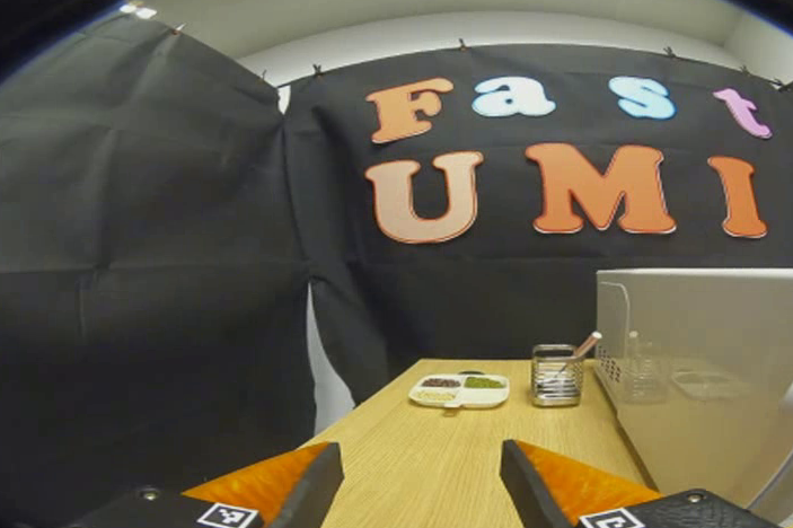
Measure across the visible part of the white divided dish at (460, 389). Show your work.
Real size ~ 17.0 cm
Opposite edges: (410, 390), (509, 390)
Size in the image = 509 - 410 = 99 px
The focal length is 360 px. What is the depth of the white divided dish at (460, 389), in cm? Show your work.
Distance from the camera = focal length * real size / size in the image = 360 * 17.0 / 99 = 61.8 cm
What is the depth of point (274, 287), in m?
0.999
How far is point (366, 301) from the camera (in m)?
1.082
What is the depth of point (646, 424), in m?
0.304
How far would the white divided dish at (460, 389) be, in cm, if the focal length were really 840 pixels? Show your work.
Distance from the camera = focal length * real size / size in the image = 840 * 17.0 / 99 = 144.2 cm
